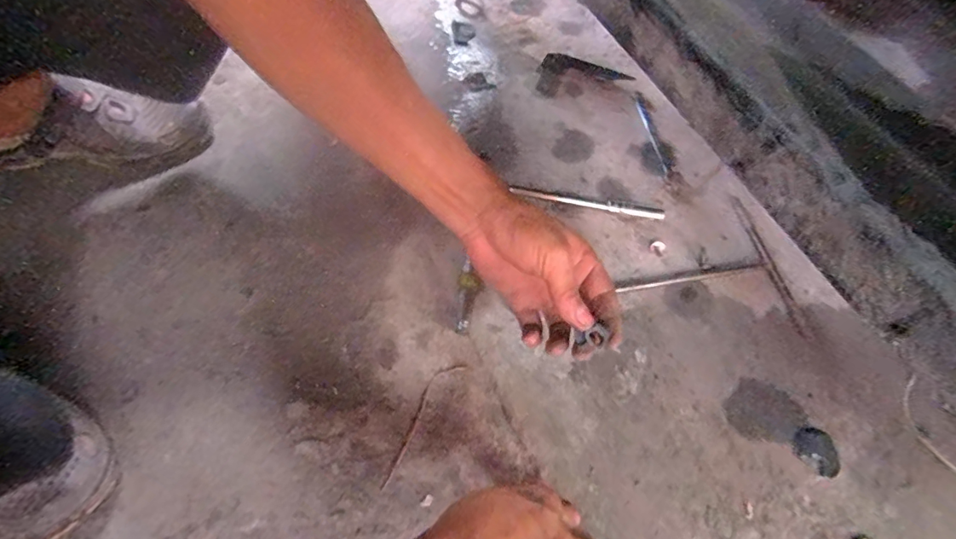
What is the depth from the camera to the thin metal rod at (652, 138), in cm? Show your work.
Edges: (636, 93), (667, 175)
Real size across the line of sight ≈ 11.4 cm
Apparent size = √((667 − 636)² + (175 − 93)²) = 88 px
Focal length ≈ 480 px
Distance = focal length × real size / apparent size = 480 × 11.4 / 88 = 62.2 cm
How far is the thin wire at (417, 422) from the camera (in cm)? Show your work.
Edges: (463, 364), (379, 488)
Real size across the line of sight ≈ 14.0 cm
Apparent size = √((463 − 379)² + (488 − 364)²) = 150 px
Distance = focal length × real size / apparent size = 480 × 14.0 / 150 = 44.8 cm
